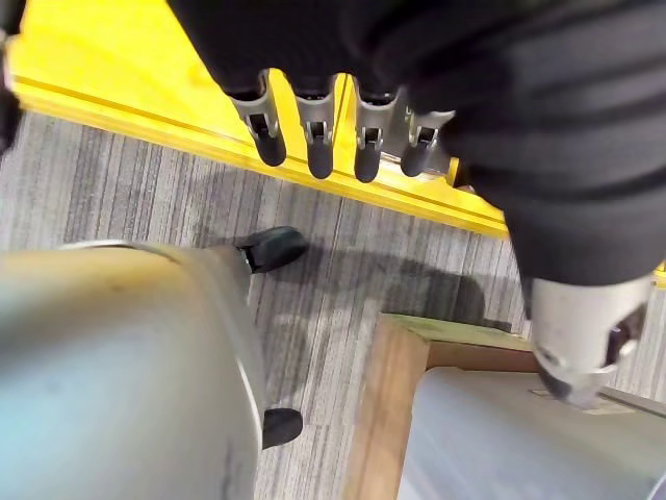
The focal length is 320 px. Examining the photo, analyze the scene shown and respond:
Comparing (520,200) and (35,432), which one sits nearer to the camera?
(520,200)

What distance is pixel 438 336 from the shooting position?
559mm

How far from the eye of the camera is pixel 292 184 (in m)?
0.600

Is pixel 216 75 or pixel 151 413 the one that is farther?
pixel 151 413

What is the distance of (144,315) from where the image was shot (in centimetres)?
15.0

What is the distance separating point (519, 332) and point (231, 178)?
2.320ft

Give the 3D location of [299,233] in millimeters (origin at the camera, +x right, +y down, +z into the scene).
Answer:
(-77, -64, 596)

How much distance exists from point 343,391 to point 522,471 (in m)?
0.374

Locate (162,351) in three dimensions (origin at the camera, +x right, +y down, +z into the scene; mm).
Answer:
(-79, 37, 145)

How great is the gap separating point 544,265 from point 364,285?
584 mm

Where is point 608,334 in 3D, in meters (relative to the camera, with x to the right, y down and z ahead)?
(0.060, 0.015, 0.073)

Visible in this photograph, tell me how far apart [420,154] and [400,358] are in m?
0.492

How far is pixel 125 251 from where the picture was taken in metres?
0.194

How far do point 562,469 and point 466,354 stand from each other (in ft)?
0.851

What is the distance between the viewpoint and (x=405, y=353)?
22.76 inches

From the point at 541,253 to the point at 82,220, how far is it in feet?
2.088

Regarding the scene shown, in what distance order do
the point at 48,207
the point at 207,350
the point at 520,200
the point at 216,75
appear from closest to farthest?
1. the point at 520,200
2. the point at 216,75
3. the point at 207,350
4. the point at 48,207

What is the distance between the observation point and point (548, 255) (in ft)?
0.219

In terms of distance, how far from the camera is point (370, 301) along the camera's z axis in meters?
0.658

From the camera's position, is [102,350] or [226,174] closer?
[102,350]

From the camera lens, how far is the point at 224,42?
71 mm

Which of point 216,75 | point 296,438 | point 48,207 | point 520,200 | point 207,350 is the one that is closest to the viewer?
point 520,200

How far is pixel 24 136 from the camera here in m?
0.486
